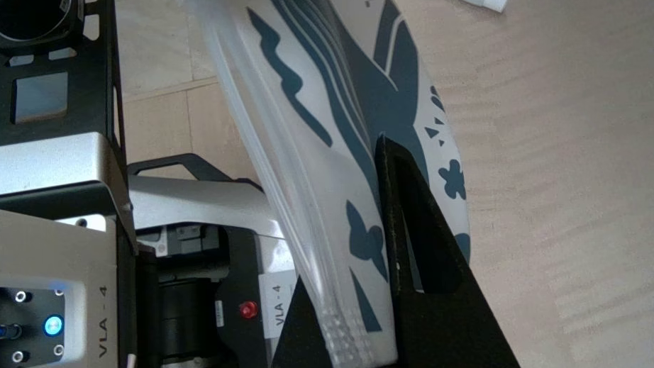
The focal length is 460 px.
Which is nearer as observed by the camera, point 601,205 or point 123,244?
point 601,205

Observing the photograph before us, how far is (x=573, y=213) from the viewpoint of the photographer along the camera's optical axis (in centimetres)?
24.5

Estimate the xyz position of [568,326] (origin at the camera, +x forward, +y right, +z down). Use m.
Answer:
(0.229, 0.122, 0.072)

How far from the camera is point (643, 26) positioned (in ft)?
0.89

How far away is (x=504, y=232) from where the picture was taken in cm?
24.6

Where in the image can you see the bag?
[316, 87]

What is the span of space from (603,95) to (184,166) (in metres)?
0.80

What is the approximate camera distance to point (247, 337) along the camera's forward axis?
785 millimetres

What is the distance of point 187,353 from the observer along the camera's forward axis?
71.5 centimetres

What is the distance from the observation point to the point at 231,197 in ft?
2.81

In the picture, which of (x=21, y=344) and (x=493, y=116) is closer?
(x=493, y=116)

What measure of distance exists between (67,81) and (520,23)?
464mm

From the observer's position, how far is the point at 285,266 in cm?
81.7

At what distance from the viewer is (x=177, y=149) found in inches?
49.13

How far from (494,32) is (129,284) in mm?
412

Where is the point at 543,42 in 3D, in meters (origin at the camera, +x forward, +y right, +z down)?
(0.276, 0.135, -0.088)

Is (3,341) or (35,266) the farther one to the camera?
(3,341)

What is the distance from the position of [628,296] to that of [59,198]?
0.48 m
